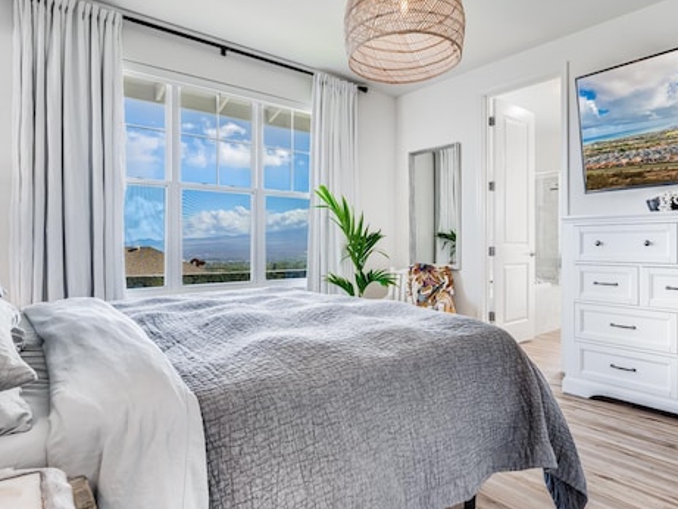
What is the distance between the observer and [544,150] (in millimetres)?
6063

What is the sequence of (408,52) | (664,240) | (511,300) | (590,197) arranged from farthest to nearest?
(511,300) → (590,197) → (664,240) → (408,52)

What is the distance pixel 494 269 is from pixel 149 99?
3.17 m

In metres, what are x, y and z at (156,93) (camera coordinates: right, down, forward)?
(-1.36, -1.22, 3.49)

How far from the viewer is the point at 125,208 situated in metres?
3.39

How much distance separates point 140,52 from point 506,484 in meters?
3.54

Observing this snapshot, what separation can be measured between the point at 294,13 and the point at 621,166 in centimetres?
246

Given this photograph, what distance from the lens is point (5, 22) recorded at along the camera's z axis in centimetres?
286

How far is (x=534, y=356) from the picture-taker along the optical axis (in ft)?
12.8

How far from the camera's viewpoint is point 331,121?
4173mm

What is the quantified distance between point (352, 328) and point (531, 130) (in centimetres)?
373

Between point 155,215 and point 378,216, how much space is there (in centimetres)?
214

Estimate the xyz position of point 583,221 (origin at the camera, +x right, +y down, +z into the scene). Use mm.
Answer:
(1656, -223, 2908)

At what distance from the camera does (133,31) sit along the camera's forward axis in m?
3.27

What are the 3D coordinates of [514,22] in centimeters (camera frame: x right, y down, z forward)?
(126, -166, 309)

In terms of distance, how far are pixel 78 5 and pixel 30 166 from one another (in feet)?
3.54

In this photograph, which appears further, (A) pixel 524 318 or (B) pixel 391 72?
(A) pixel 524 318

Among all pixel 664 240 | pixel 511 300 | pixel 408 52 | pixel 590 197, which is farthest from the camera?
pixel 511 300

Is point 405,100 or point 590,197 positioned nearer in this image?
point 590,197

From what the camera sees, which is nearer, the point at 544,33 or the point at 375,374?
the point at 375,374

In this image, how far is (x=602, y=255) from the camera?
9.29ft

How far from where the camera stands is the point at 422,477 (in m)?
1.27

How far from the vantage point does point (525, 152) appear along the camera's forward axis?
14.2 feet
